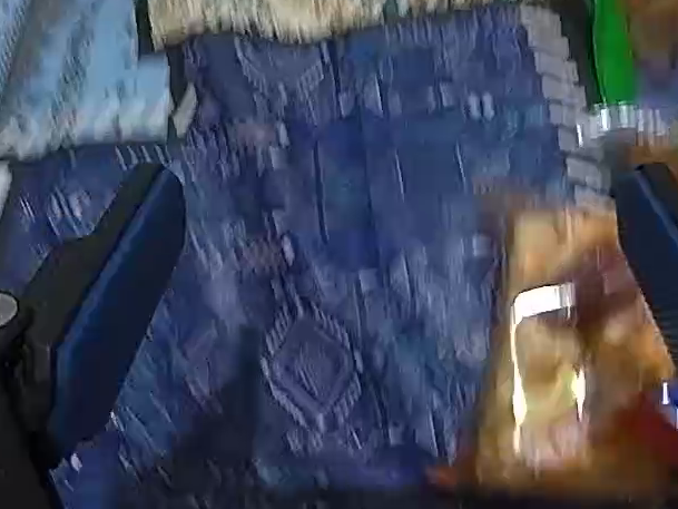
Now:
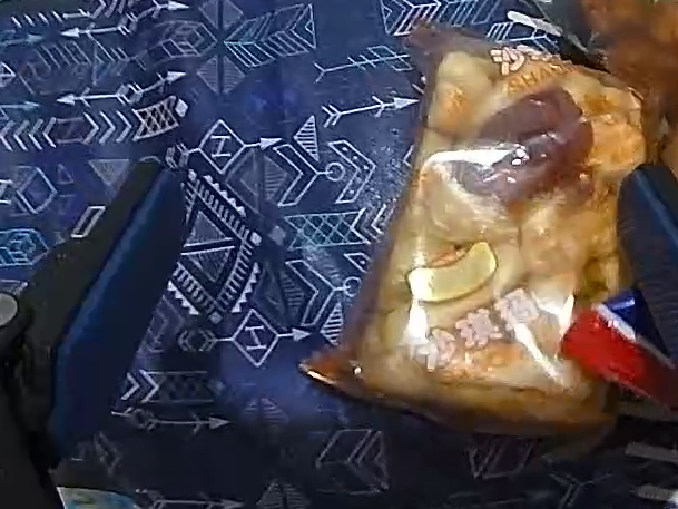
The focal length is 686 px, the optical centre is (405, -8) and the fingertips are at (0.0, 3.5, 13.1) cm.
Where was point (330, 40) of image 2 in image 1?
[417, 196]
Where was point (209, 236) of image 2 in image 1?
[316, 358]
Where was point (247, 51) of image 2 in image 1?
[344, 202]
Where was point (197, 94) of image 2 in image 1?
[301, 237]
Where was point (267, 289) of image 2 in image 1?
[368, 400]
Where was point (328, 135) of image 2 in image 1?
[418, 277]
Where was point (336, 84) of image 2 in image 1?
[424, 232]
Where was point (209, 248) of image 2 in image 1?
[317, 368]
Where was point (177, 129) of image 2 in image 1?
[284, 269]
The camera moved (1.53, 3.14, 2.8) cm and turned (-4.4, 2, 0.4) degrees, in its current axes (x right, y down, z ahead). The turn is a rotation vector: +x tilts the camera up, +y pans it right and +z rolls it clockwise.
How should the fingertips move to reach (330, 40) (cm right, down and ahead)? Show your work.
Match in image 1: (417, 196)
Lens distortion: small
Corrected for the turn = (417, 196) rotated by (4.4, -2, -0.4) degrees = (394, 140)
Disparity in y = 140 - 40 = 100 px
Pixels from centre = 140 - (-8) = 148 px
Depth = (focal length * move down - pixels from centre * move ahead) / disparity = (686 * 3.14 - 148 * 2.8) / 100 = (2154.04 - 414.4) / 100 = 1739.64 / 100 = 17.4 cm
Right of the camera = (x - centre x) * depth / focal length = (330 - 405) * 17.4 / 686 = -1.9 cm
Down from the camera = (y - centre y) * depth / focal length = (40 - (-8)) * 17.4 / 686 = 1.2 cm
From the fingertips = (right, down, depth) - fingertips = (-1.9, 1.2, 17.4) - (0.0, 3.5, 13.1) = (-1.9, -2.3, 4.3) cm
Between the fingers? no
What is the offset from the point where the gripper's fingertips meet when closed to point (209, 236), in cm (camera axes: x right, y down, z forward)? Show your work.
Match in image 1: (316, 358)
Lens distortion: large, but it has little effect on this depth
Corrected for the turn = (316, 358) rotated by (4.4, -2, -0.4) degrees = (298, 295)
Disparity in x = 298 - 209 = 89 px
Pixels from centre = 298 - 405 = -107 px
Depth = (focal length * move right - pixels from centre * move ahead) / disparity = (686 * 1.53 - (-107) * 2.8) / 89 = (1049.58 - (-299.6)) / 89 = 1349.18 / 89 = 15.2 cm
Right of the camera: about -4.7 cm
Down from the camera: about 5.9 cm
From the fingertips = (right, down, depth) - fingertips = (-4.7, 5.9, 15.2) - (0.0, 3.5, 13.1) = (-4.7, 2.4, 2.1) cm
Between the fingers? no
